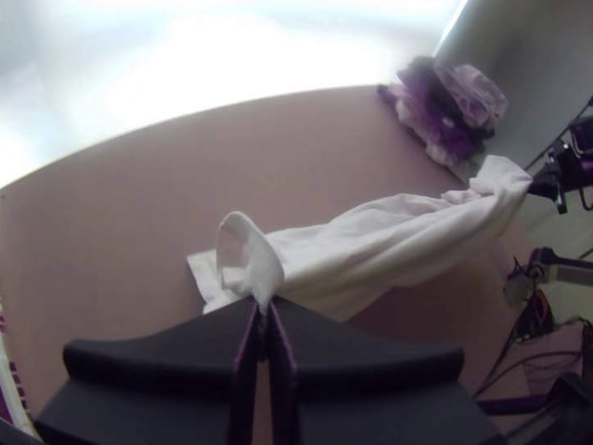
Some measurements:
What is the true 3D distance from point (275, 28) to point (115, 141)?
A: 16 centimetres
B: 27 centimetres
C: 74 centimetres
D: 45 centimetres
Answer: D: 45 centimetres
How do point (137, 10) and point (483, 99) compare, which is closer to the camera?
A: point (483, 99)
B: point (137, 10)
Answer: B: point (137, 10)
What's the depth to point (115, 141)?
A: 44 centimetres
B: 27 centimetres
C: 17 centimetres
D: 71 centimetres
Answer: A: 44 centimetres
Range to point (467, 334)?
A: 68 centimetres
B: 45 centimetres
Answer: B: 45 centimetres
